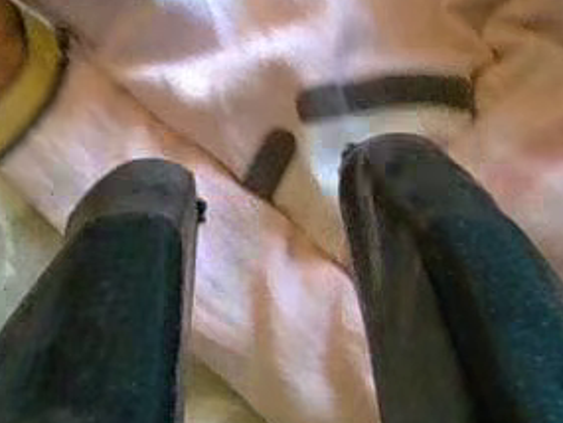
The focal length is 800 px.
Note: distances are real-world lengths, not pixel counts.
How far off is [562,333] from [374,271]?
0.109ft

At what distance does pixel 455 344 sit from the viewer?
0.208 feet

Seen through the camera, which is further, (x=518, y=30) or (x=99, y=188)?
(x=518, y=30)

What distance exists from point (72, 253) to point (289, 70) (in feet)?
0.536

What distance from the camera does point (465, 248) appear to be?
69 mm

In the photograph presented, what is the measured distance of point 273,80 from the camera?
0.226 meters

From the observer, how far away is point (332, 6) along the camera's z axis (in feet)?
0.760

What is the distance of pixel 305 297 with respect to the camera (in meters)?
0.210

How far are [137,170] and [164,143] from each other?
0.131 metres

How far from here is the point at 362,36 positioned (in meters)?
0.230

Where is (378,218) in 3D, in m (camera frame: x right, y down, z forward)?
(0.010, 0.001, 0.088)

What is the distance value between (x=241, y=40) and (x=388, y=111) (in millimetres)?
47

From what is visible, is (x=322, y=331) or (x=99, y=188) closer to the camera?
(x=99, y=188)

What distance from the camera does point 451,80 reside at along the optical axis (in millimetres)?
226

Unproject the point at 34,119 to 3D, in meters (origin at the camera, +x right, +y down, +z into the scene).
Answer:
(-0.076, -0.028, 0.238)

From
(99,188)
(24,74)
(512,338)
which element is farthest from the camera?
(24,74)

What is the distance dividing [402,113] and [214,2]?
6.4 cm

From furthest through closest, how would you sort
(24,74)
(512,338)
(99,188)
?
1. (24,74)
2. (99,188)
3. (512,338)

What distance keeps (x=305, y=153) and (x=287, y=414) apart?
0.070 metres

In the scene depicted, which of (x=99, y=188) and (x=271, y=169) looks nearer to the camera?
(x=99, y=188)

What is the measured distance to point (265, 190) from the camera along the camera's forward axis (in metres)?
0.224

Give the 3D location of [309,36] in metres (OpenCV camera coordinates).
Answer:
(0.008, -0.051, 0.230)

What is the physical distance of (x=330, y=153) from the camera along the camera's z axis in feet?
0.726
